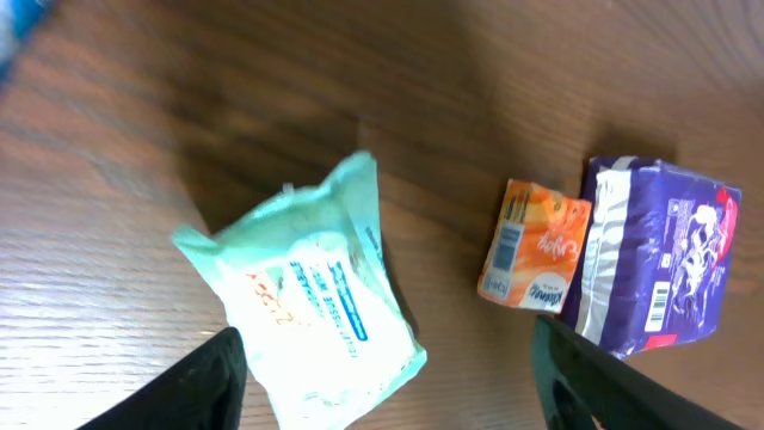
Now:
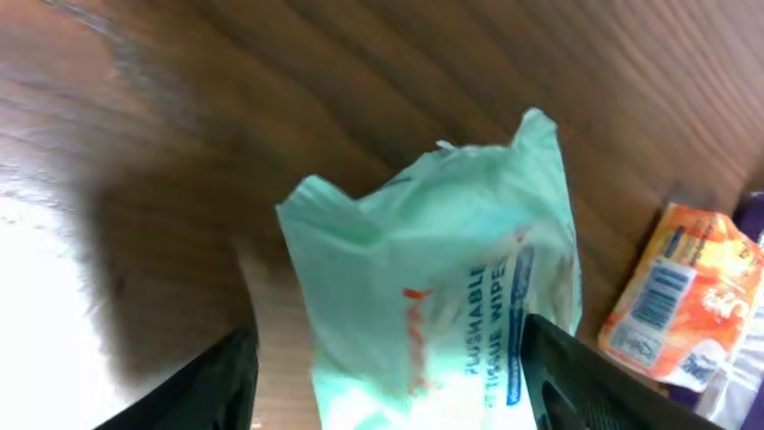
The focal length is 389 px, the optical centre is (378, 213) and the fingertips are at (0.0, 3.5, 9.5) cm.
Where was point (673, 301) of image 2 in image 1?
[513, 250]
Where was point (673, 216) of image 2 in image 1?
[510, 189]
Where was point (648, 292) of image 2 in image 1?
[500, 246]
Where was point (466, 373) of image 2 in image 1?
[317, 316]
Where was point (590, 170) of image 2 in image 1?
[430, 170]
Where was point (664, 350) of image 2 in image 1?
[511, 285]
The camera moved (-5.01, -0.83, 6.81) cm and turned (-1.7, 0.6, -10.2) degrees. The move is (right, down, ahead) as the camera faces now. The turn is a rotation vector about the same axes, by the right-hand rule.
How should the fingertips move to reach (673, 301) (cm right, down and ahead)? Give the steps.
Same point in image 1: (513, 250)
Lens distortion: small
Corrected for the turn = (513, 250) rotated by (1.7, -0.6, 10.2) degrees = (500, 261)
Disparity in x = 500 - 673 = -173 px
Pixels from centre = 500 - 378 = 122 px
Depth = (focal length × move right - pixels from centre × move ahead) / disparity = (389 × (-5.01) - 122 × 6.81) / (-173) = (-1948.89 - 830.82) / (-173) = -2779.71 / (-173) = 16.1 cm
Right of the camera ≈ 12.4 cm
Down from the camera ≈ 3.7 cm
From the fingertips = (right, down, depth) - fingertips = (12.4, 3.7, 16.1) - (0.0, 3.5, 9.5) = (12.4, 0.2, 6.6) cm
Between the fingers? no
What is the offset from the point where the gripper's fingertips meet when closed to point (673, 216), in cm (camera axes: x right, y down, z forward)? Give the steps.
Same point in image 1: (510, 189)
Lens distortion: small
Corrected for the turn = (510, 189) rotated by (1.7, -0.6, 10.2) degrees = (509, 201)
Disparity in x = 509 - 673 = -164 px
Pixels from centre = 509 - 378 = 131 px
Depth = (focal length × move right - pixels from centre × move ahead) / disparity = (389 × (-5.01) - 131 × 6.81) / (-164) = (-1948.89 - 892.11) / (-164) = -2841 / (-164) = 17.3 cm
Right of the camera ≈ 13.3 cm
Down from the camera ≈ 0.2 cm
From the fingertips = (right, down, depth) - fingertips = (13.3, 0.2, 17.3) - (0.0, 3.5, 9.5) = (13.3, -3.3, 7.8) cm
Between the fingers? no
